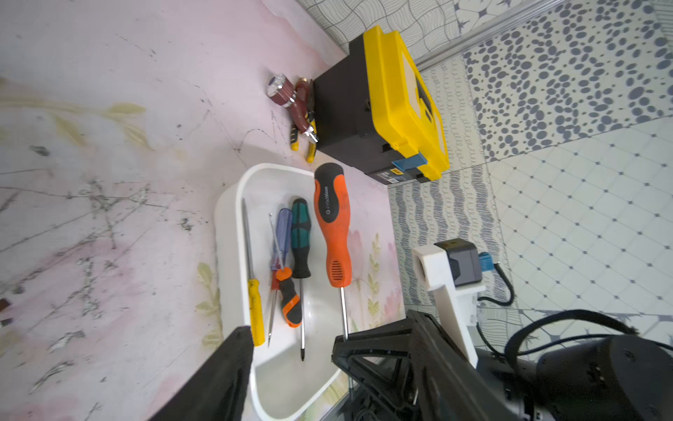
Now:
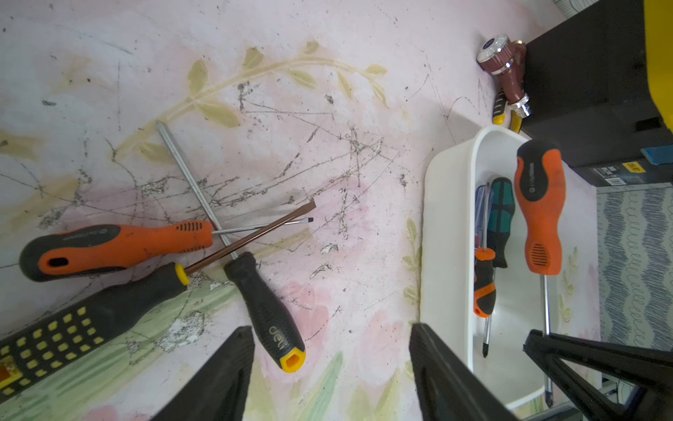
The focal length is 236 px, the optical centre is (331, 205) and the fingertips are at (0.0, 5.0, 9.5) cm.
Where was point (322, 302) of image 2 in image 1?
[59, 414]
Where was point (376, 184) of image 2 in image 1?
[144, 238]
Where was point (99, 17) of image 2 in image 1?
out of view
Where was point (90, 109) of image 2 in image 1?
out of view
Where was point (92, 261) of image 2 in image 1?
out of view
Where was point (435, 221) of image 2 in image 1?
[225, 261]
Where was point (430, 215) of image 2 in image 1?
[221, 255]
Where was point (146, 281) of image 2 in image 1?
out of view
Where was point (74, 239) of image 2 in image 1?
out of view
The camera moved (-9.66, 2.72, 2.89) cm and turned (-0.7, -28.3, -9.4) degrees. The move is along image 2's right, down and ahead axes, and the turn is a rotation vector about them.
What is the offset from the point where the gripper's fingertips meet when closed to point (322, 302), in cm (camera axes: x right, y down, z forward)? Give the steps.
In image 1: (59, 414)
Lens distortion: small
With the camera's turn undone = (59, 414) rotated by (0.7, 28.3, 9.4) degrees = (224, 320)
Disparity in x = 224 - 322 = -98 px
Pixels from centre = 224 - 331 = -107 px
Depth = (focal length * move right - pixels from centre * move ahead) / disparity = (236 * (-9.66) - (-107) * 2.89) / (-98) = (-2279.76 - (-309.23)) / (-98) = -1970.53 / (-98) = 20.1 cm
Right of the camera: about -0.8 cm
Down from the camera: about 7.8 cm
From the fingertips = (right, down, depth) - fingertips = (-0.8, 7.8, 20.1) - (0.0, 5.0, 9.5) = (-0.8, 2.8, 10.6) cm
Is that point where the fingertips would close? no
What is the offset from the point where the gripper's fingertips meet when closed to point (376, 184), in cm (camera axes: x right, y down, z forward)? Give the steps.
In image 1: (144, 238)
Lens distortion: small
With the camera's turn undone = (144, 238) rotated by (0.7, 28.3, 9.4) degrees = (287, 212)
Disparity in x = 287 - 376 = -89 px
Pixels from centre = 287 - 331 = -44 px
Depth = (focal length * move right - pixels from centre * move ahead) / disparity = (236 * (-9.66) - (-44) * 2.89) / (-89) = (-2279.76 - (-127.16)) / (-89) = -2152.6 / (-89) = 24.2 cm
Right of the camera: about 4.6 cm
Down from the camera: about -2.0 cm
From the fingertips = (right, down, depth) - fingertips = (4.6, -2.0, 24.2) - (0.0, 5.0, 9.5) = (4.6, -7.0, 14.7) cm
Is that point where the fingertips would close? no
